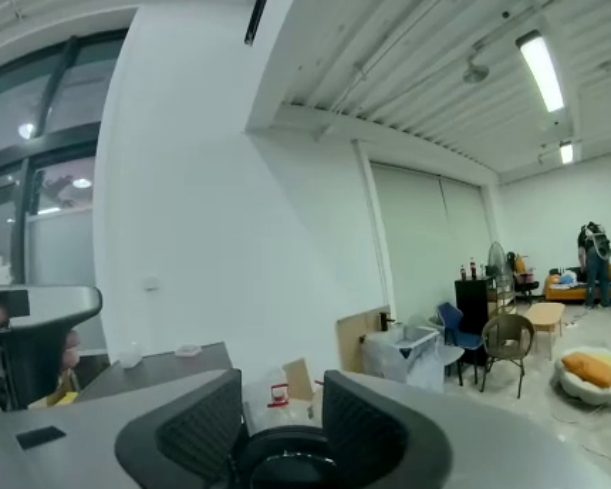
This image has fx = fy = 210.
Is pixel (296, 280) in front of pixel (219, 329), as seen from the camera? No
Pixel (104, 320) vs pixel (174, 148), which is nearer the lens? pixel (104, 320)
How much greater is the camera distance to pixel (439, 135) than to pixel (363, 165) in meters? 0.38
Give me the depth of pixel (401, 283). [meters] 2.26
